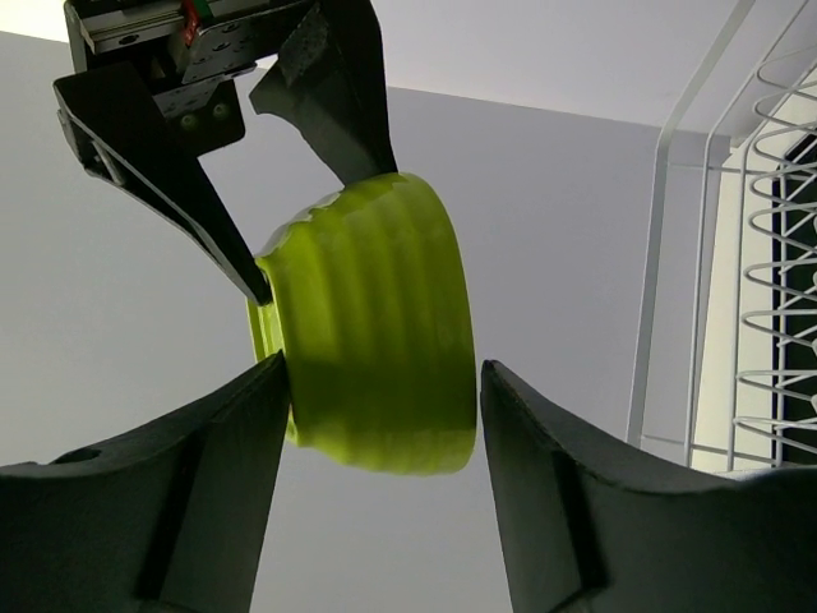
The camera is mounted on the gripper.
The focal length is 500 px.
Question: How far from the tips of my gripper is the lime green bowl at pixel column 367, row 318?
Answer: 2.3 cm.

